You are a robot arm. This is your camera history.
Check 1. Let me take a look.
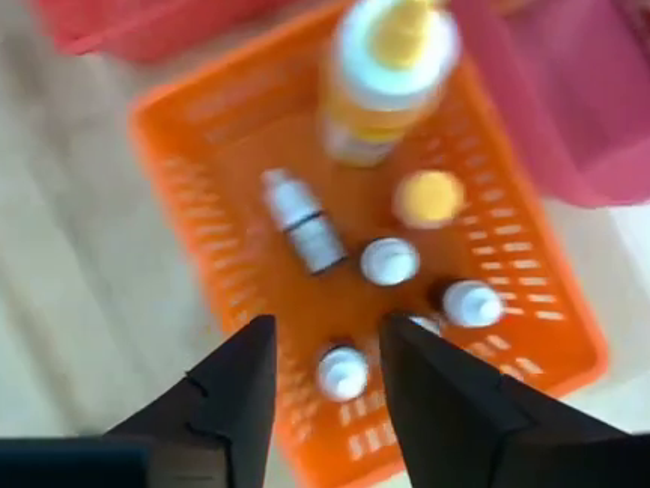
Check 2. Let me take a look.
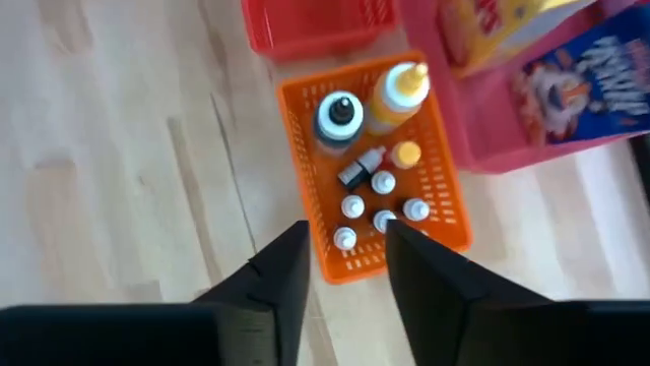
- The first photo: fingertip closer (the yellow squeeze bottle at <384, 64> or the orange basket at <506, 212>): The yellow squeeze bottle.
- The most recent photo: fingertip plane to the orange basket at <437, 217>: 15.0 cm.
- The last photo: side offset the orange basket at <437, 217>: Right: 8.5 cm.
